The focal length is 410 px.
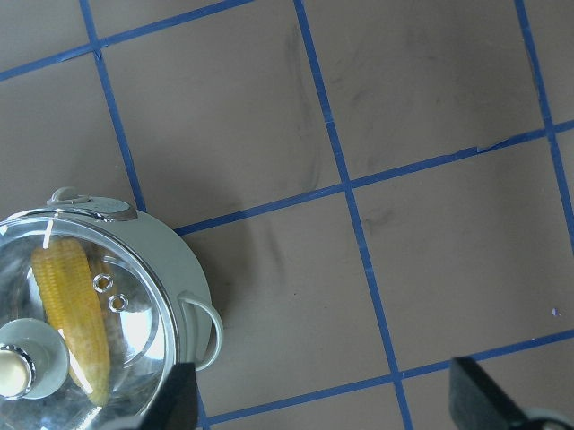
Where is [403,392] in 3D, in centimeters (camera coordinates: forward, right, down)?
(49.8, 13.3, 21.8)

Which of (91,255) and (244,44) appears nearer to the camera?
(91,255)

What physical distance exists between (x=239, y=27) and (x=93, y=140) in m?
0.217

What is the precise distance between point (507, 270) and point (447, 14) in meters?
0.299

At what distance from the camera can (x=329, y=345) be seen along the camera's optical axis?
498mm

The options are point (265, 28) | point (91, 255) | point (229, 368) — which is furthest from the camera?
point (229, 368)

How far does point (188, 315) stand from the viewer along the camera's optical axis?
15.25 inches

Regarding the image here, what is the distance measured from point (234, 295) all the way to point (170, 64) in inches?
11.10

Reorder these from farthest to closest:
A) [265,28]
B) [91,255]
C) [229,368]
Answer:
[229,368], [265,28], [91,255]

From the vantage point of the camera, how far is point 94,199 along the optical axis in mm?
430

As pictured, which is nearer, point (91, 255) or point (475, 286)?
point (91, 255)

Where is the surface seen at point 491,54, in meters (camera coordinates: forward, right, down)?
(0.461, 0.223, -0.177)

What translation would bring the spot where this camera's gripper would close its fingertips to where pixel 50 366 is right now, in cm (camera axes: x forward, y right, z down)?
(17.6, -20.7, 6.6)

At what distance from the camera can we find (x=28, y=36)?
485 mm

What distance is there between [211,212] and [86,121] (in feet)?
0.601

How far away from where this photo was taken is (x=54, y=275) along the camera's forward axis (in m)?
0.411

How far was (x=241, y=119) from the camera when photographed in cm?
48.1

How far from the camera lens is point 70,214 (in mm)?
377

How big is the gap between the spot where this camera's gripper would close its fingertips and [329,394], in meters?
0.381

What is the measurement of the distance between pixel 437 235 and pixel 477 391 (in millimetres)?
376

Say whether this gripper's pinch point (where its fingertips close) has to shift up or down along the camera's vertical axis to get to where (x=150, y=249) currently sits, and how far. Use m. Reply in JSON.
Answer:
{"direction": "up", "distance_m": 0.025}

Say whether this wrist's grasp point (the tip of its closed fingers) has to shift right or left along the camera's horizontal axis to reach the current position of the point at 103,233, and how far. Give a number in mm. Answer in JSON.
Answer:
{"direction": "left", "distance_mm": 177}

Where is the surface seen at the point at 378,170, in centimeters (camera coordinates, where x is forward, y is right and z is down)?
(47.8, 10.0, -4.8)

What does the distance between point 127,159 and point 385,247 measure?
0.321m

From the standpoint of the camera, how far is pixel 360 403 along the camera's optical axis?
1.646 feet

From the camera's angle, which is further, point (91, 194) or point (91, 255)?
point (91, 194)

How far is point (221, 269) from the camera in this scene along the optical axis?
0.497 metres
